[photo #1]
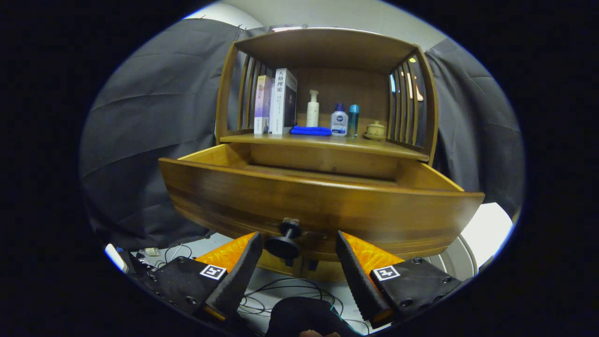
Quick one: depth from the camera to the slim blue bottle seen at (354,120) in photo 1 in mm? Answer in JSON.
{"estimate_mm": 477}
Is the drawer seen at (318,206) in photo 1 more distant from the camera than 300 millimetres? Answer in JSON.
{"estimate": false}
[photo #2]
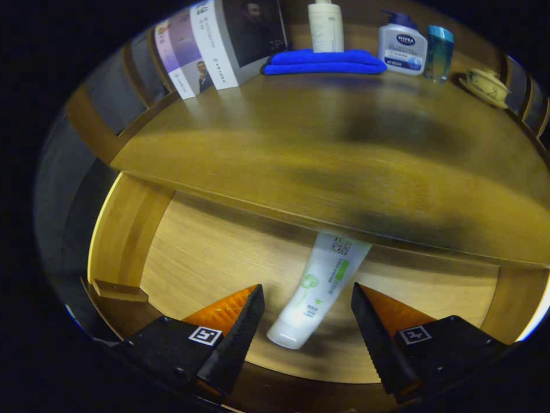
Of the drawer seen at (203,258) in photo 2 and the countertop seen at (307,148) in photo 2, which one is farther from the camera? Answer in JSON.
{"estimate": "drawer"}
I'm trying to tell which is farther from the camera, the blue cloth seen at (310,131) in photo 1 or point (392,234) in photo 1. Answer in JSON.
{"estimate": "blue cloth seen at (310,131) in photo 1"}
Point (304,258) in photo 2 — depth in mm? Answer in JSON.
{"estimate_mm": 171}
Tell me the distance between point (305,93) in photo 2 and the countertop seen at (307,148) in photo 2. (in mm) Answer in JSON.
{"estimate_mm": 82}
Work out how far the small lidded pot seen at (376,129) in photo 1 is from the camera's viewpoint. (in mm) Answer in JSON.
{"estimate_mm": 471}
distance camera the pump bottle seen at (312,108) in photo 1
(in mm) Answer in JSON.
{"estimate_mm": 489}
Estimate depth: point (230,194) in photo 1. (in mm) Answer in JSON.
{"estimate_mm": 154}
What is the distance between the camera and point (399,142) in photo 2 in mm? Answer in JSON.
{"estimate_mm": 84}
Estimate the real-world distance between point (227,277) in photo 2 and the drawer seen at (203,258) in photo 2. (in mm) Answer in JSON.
{"estimate_mm": 42}
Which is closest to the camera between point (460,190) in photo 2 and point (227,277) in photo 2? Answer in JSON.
{"estimate": "point (460,190) in photo 2"}
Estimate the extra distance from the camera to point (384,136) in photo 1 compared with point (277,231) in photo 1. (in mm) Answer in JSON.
{"estimate_mm": 314}
